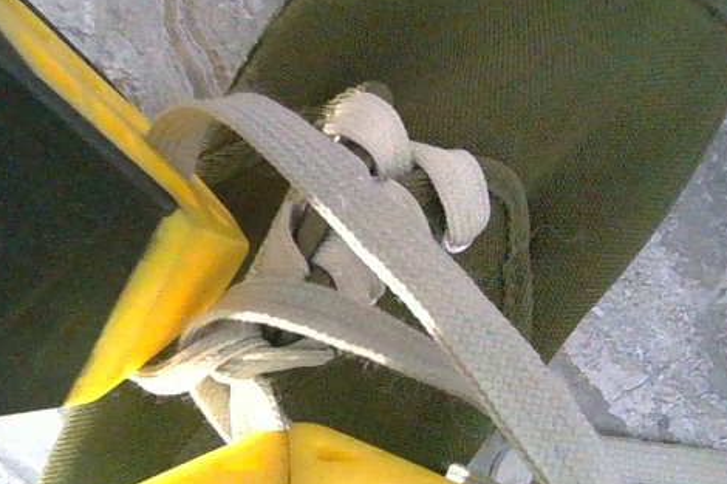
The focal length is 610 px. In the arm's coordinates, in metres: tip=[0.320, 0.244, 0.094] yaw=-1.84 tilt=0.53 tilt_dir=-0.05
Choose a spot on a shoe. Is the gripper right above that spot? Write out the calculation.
Shoe: at (557, 61)
Spot straight below the gripper: (307, 412)
Error right in the picture ≈ 0.055 m
Error up in the picture ≈ 0.072 m
Picture right, in the arm's axes = (cos(yaw), sin(yaw)) = (cos(-1.84), sin(-1.84)) = (-0.266, -0.964)
Picture up, in the arm's axes = (-sin(yaw), cos(yaw)) = (0.964, -0.266)
Move = error right × picture right + error up × picture up = 0.055 × (-0.266, -0.964) + 0.072 × (0.964, -0.266) = (0.055, -0.072) m
Goal = tip + move = (0.320, 0.244) + (0.055, -0.072) = (0.375, 0.172) m
Distance to move = √(0.055² + (-0.072)²) = 0.091 m
Lined up (within 0.02 m)? 0.091 ≥ 0.02, so no
